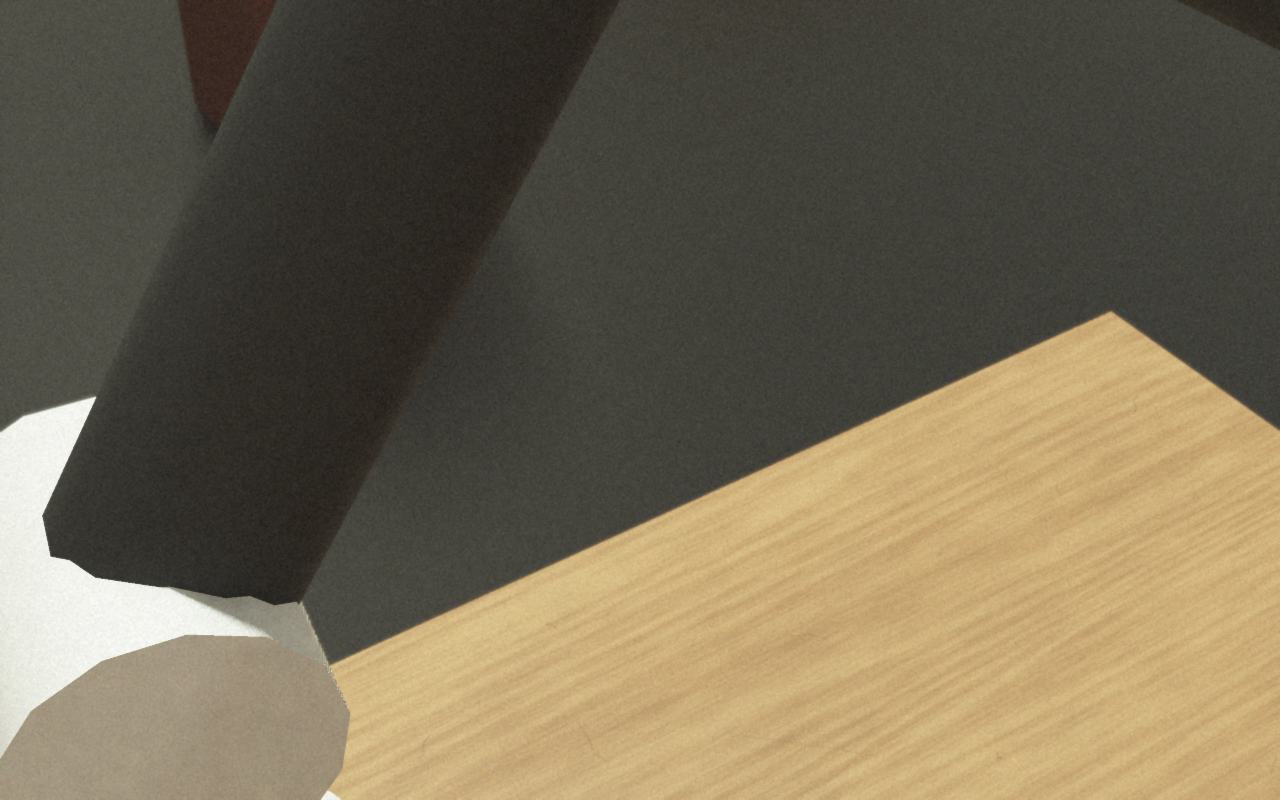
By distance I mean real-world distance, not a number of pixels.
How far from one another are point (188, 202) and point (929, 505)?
0.294m

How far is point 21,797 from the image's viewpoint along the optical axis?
1.112ft

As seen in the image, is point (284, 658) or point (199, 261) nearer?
point (199, 261)

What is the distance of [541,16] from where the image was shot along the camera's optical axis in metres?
0.303

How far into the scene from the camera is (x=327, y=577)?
5.935 feet

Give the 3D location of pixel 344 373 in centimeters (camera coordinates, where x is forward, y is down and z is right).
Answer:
(32.7, -0.4, -4.8)

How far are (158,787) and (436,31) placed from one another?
0.469 feet

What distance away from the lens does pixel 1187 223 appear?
2.230 meters

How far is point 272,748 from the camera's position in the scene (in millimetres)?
357

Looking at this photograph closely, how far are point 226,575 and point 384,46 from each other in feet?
0.320

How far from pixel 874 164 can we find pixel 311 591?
894 millimetres

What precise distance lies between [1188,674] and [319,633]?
1.311 metres

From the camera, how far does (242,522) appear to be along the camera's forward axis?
1.108ft

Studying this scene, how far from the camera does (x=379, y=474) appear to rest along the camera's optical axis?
191.7cm

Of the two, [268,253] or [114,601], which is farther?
[114,601]

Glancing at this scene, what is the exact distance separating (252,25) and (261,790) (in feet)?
6.199

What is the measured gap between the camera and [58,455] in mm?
368

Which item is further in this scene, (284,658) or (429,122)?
(284,658)

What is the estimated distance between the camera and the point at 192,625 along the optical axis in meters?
0.335

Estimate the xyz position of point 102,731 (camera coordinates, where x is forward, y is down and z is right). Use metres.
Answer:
(0.338, 0.056, -0.090)

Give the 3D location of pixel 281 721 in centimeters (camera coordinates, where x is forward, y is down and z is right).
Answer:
(35.4, 5.6, -6.3)
